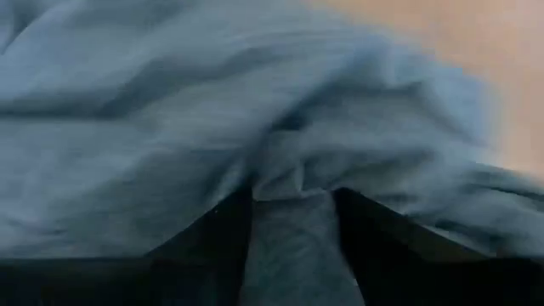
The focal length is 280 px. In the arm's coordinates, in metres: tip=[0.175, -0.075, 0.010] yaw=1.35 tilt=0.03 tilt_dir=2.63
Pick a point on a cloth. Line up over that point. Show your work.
Cloth: at (289, 184)
Spot straight below the gripper: (295, 199)
Gap right in the image ≈ -0.003 m
Gap up in the image ≈ 0.009 m
Image right, in the arm's axes = (cos(yaw), sin(yaw)) = (cos(1.35), sin(1.35)) = (0.219, 0.976)
Image up, in the arm's axes = (-sin(yaw), cos(yaw)) = (-0.976, 0.219)
Move = gap right × image right + gap up × image up = -0.003 × (0.219, 0.976) + 0.009 × (-0.976, 0.219) = (-0.009, -0.001) m
New position = tip + move = (0.175, -0.075) + (-0.009, -0.001) = (0.166, -0.076) m
Length of the move = √((-0.009)² + (-0.001)²) = 0.009 m
Already lined up (within 0.02 m)? 0.009 < 0.02, so yes
